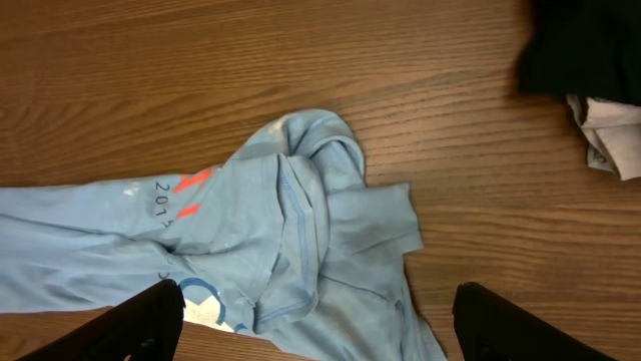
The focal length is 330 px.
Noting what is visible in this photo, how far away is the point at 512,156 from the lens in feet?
0.911

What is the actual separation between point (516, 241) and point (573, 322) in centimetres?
7.8

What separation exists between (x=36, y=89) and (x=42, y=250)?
19.5 cm

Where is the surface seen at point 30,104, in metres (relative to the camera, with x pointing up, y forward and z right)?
(0.091, 0.396, -0.353)

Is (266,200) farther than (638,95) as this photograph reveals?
Yes

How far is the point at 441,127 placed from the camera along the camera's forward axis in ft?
0.954

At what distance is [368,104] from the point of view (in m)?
0.305

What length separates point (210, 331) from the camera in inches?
13.45

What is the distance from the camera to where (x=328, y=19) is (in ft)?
1.030

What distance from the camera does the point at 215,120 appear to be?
340mm

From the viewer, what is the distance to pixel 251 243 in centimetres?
31.0

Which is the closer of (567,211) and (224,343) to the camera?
(567,211)

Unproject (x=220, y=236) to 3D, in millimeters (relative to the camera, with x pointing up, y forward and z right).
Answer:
(-56, 321, -96)

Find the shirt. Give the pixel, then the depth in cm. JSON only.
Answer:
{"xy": [321, 321], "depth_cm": 29.7}

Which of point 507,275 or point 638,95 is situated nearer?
point 638,95

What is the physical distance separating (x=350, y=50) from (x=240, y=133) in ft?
0.445

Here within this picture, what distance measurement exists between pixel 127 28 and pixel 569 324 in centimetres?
52.5

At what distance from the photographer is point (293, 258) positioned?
29.6 centimetres
